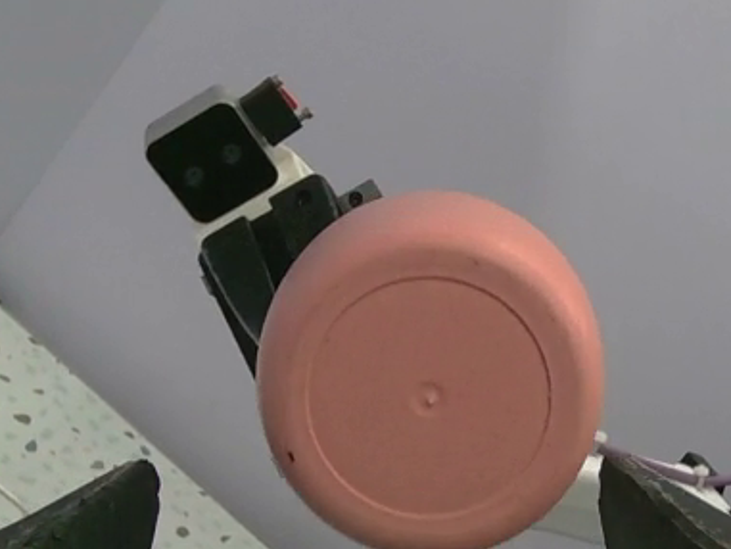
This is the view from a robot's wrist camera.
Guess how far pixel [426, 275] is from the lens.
The camera is separated from pixel [426, 275] by 4.8 inches.
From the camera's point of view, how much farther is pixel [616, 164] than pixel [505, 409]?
The additional distance from the camera to pixel [616, 164], beyond pixel [505, 409], is 26.3 inches.
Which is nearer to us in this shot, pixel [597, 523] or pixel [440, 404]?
When pixel [597, 523] and pixel [440, 404] are compared by distance to the camera, the closer is pixel [440, 404].
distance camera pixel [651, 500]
The distance between the lens and pixel [651, 500] is 4.3 inches.
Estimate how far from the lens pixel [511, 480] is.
From where the picture was taken, pixel [511, 480] is about 5.0 inches away.
